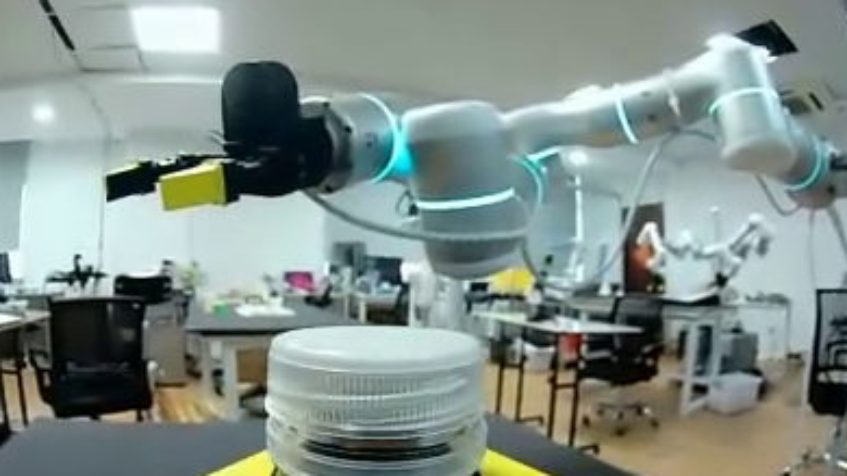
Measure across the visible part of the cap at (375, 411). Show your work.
True size: about 4.9 cm
Endpoints: (266, 411), (485, 411)
Apparent size = 485 - 266 = 219 px
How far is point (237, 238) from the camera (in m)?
3.835
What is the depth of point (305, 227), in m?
4.039
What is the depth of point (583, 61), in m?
2.694
